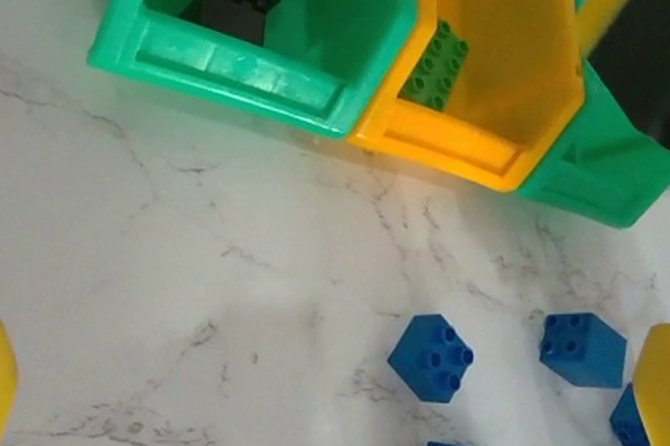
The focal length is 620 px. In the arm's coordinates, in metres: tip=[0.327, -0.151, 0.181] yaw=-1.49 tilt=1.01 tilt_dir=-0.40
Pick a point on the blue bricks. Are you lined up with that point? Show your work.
Blue bricks: at (432, 356)
Where the gripper would land, going straight down: (49, 360)
Gap right in the image ≈ 0.175 m
Gap up in the image ≈ 0.006 m
Image right, in the arm's axes = (cos(yaw), sin(yaw)) = (cos(-1.49), sin(-1.49)) = (0.081, -0.997)
Image up, in the arm's axes = (-sin(yaw), cos(yaw)) = (0.997, 0.081)
Move = gap right · image right + gap up · image up = 0.175 · (0.081, -0.997) + 0.006 · (0.997, 0.081) = (0.020, -0.174) m
Goal = tip + move = (0.327, -0.151) + (0.020, -0.174) = (0.347, -0.325) m
Distance to move = √(0.020² + (-0.174)²) = 0.175 m
Lined up (within 0.02 m)? 0.175 ≥ 0.02, so no
